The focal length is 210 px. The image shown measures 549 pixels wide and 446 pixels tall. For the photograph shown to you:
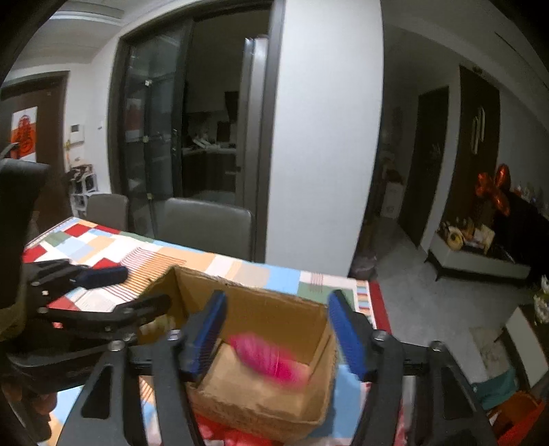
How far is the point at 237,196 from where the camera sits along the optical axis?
1628 millimetres

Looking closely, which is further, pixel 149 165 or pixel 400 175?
pixel 400 175

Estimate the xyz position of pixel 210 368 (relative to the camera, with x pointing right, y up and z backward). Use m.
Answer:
(-0.104, -0.206, -0.272)

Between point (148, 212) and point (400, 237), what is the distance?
296.4cm

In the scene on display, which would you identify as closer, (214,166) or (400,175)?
(400,175)

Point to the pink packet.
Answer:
(271, 360)

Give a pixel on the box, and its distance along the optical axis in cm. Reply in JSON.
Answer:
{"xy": [268, 312], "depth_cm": 25.7}

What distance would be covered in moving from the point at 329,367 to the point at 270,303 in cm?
10.7

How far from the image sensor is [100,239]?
0.582m

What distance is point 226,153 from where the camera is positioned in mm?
3114

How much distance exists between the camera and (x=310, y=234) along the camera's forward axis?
1.342 meters

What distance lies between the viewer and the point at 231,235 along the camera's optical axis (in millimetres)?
623

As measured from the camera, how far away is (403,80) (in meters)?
2.149

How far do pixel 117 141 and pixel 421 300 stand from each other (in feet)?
9.962

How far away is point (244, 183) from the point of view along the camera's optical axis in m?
1.522

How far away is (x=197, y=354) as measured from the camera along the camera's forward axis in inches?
2.62

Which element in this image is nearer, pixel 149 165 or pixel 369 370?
pixel 369 370

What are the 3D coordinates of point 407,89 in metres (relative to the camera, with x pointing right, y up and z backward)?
(2.046, 2.312, -2.248)

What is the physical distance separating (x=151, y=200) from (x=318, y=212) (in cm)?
141.2
